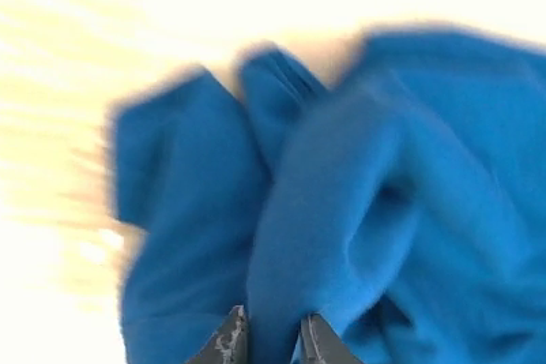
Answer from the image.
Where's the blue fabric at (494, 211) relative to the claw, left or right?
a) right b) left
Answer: a
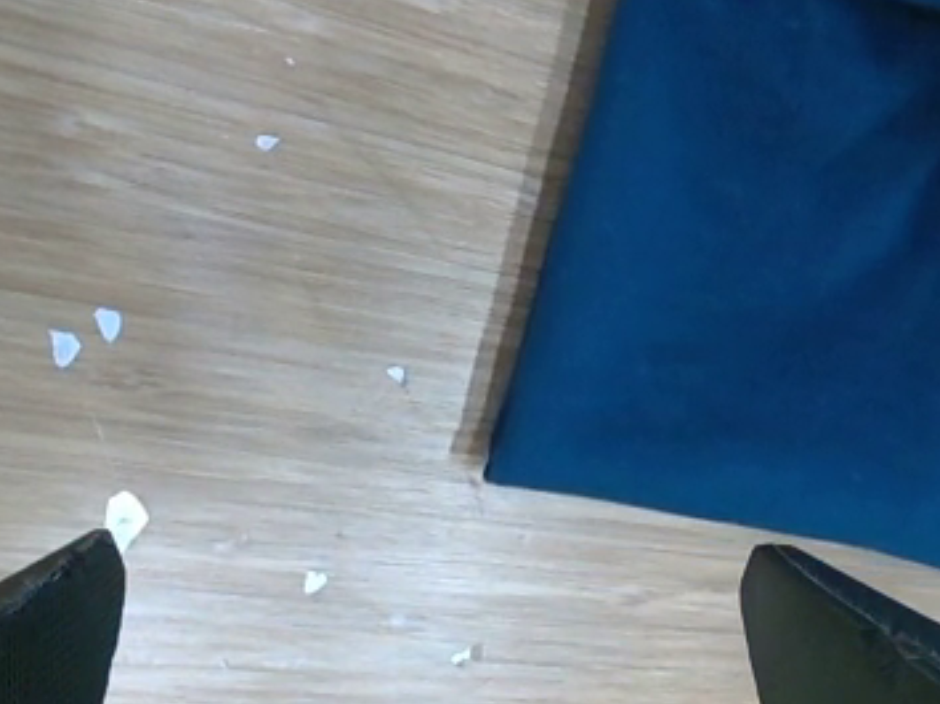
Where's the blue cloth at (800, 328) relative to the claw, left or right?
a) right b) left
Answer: a
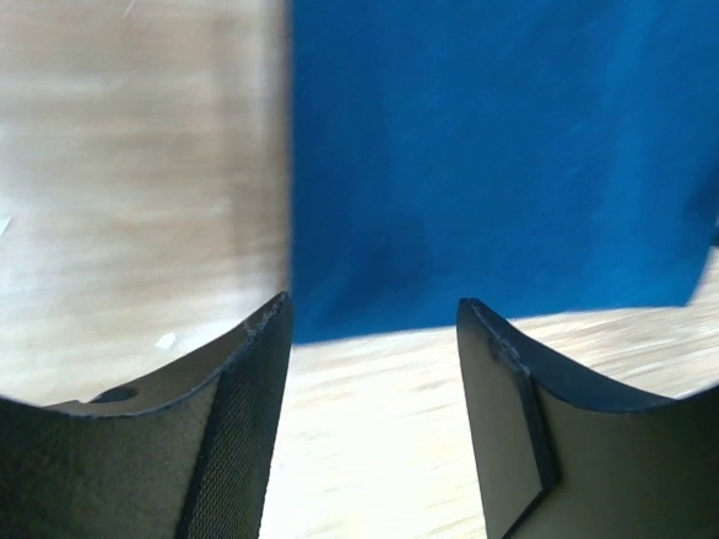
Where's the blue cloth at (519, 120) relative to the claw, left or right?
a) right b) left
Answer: a
